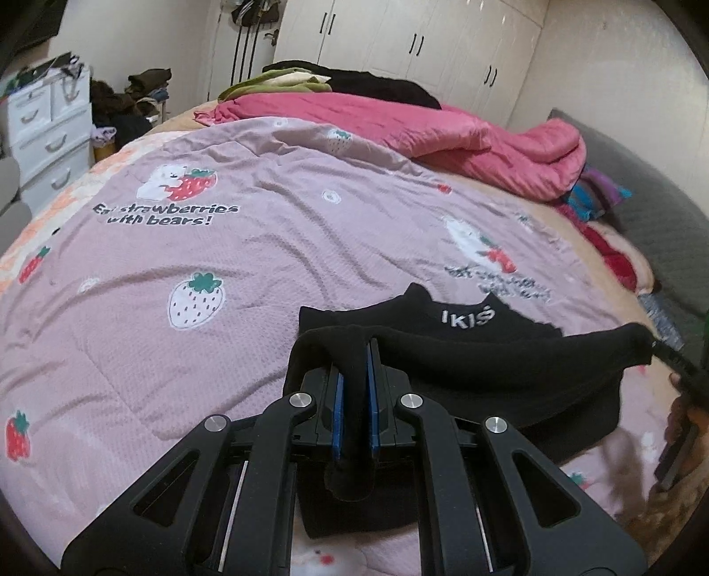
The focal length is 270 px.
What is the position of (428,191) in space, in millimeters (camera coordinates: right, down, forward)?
(179, -219, 616)

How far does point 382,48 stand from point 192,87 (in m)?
2.04

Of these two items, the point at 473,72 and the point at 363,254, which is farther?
the point at 473,72

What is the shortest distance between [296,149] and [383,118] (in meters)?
0.33

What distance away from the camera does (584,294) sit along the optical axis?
1.588ft

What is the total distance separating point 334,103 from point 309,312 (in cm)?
75.2

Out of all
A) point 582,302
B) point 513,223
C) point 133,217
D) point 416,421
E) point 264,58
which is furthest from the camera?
point 264,58

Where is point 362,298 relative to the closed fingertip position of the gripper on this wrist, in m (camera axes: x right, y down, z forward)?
(0.009, -0.016, 0.188)

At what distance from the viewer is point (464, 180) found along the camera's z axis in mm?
828

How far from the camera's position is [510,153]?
941mm

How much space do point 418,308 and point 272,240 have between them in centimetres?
19.9

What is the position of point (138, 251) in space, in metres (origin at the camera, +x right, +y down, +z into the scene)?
(-0.271, -0.038, 0.261)

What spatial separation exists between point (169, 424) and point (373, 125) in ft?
2.53

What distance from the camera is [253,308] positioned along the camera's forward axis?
262 mm

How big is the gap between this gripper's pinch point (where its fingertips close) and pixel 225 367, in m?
0.14

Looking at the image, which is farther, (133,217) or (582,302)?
(582,302)

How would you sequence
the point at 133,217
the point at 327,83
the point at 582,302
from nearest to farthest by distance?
the point at 133,217, the point at 582,302, the point at 327,83

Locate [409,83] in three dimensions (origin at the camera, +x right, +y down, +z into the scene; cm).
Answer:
(22.1, -80.1, 87.1)

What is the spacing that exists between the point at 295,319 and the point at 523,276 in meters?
0.43

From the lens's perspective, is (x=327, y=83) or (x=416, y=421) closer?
(x=416, y=421)

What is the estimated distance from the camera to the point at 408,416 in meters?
0.07

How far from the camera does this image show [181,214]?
33.3 cm

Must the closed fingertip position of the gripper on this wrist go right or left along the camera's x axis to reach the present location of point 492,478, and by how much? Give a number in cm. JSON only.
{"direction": "right", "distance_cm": 3.5}

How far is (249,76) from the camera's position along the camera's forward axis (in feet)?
7.19

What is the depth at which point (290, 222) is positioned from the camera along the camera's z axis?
1.209 ft

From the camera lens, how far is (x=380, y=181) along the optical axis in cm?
53.9

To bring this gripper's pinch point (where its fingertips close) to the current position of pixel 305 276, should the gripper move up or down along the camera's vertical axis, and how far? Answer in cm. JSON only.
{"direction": "up", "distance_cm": 4.1}
